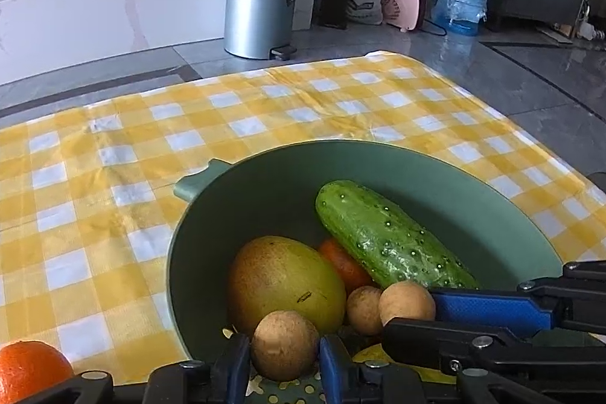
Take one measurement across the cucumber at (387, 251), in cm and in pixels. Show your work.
True size ≈ 3.5 cm
Opposite edges: (369, 273), (413, 220)
Size in the image = sqrt((413 - 369)^2 + (273 - 220)^2) = 69 px
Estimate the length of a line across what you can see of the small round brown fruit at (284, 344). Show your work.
True size ≈ 2.4 cm
Opposite edges: (279, 381), (289, 311)
Size in the image = sqrt((289 - 279)^2 + (381 - 311)^2) = 71 px
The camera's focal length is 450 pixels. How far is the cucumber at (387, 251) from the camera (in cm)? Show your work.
Distance from the camera = focal length * true size / size in the image = 450 * 3.5 / 69 = 22.8 cm
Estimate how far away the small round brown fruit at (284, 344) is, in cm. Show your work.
Distance from the camera = focal length * true size / size in the image = 450 * 2.4 / 71 = 15.2 cm
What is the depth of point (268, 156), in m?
0.24
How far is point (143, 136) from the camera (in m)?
0.39
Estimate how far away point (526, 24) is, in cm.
266.8
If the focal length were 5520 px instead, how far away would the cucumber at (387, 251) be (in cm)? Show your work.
Distance from the camera = focal length * true size / size in the image = 5520 * 3.5 / 69 = 280.0 cm
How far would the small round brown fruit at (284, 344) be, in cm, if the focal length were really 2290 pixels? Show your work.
Distance from the camera = focal length * true size / size in the image = 2290 * 2.4 / 71 = 77.4 cm
